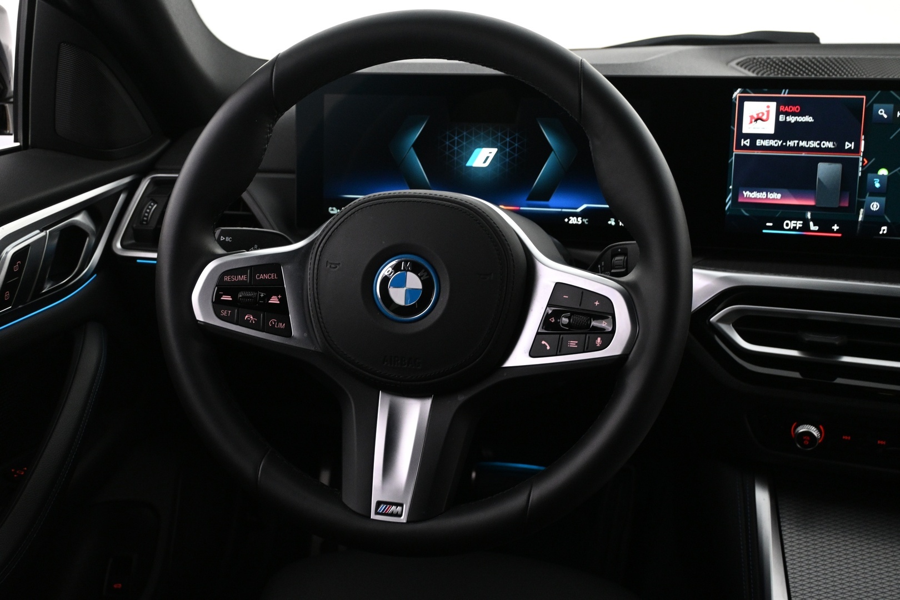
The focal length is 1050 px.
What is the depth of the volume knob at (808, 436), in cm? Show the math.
Endpoints: (792, 435), (823, 435)
Actual size ~ 2.5 cm
Apparent size = 823 - 792 = 31 px
Depth = focal length * actual size / apparent size = 1050 * 2.5 / 31 = 84.7 cm
